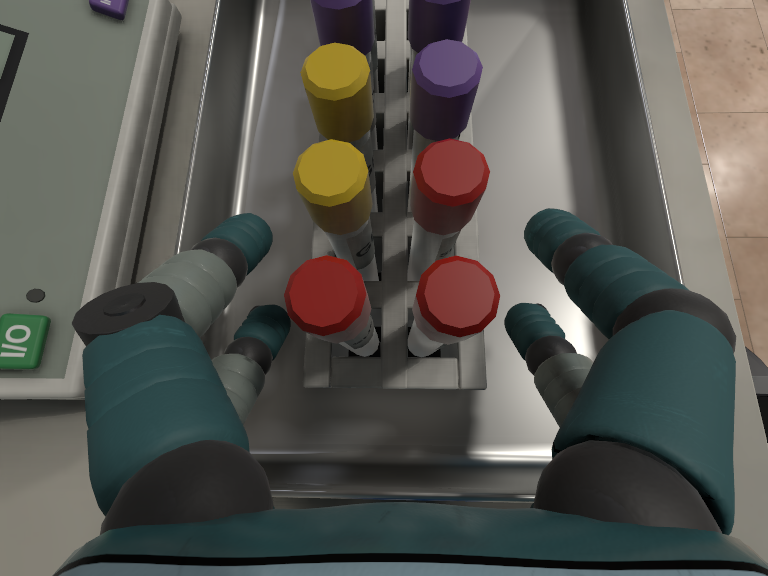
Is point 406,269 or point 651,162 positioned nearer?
point 406,269

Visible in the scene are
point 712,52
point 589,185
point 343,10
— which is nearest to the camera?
point 343,10

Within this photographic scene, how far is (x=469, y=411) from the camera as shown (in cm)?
16.0

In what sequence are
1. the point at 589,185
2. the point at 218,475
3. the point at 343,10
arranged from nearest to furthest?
the point at 218,475, the point at 343,10, the point at 589,185

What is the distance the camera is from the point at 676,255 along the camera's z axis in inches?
5.39

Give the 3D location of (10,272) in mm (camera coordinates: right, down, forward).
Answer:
(-152, -6, 144)

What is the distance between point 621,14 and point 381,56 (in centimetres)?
12.1

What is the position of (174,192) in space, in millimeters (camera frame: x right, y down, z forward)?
(-115, -53, 195)

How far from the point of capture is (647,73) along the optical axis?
0.673ft

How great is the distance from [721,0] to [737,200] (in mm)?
842

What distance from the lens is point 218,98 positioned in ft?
0.571

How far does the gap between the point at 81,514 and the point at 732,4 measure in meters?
2.204

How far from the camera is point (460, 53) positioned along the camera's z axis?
80 mm

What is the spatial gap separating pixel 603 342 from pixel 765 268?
1412mm

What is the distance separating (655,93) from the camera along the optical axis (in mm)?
202

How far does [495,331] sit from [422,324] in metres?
0.106

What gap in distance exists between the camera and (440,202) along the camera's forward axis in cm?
7.2

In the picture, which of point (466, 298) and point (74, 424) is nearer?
point (466, 298)

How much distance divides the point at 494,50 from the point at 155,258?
0.734 feet

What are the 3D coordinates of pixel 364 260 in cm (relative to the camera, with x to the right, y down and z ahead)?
(-0.6, -0.9, 11.4)

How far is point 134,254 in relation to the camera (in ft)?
0.576

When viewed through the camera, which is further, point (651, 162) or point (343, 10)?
point (651, 162)

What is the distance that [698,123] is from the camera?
1218mm
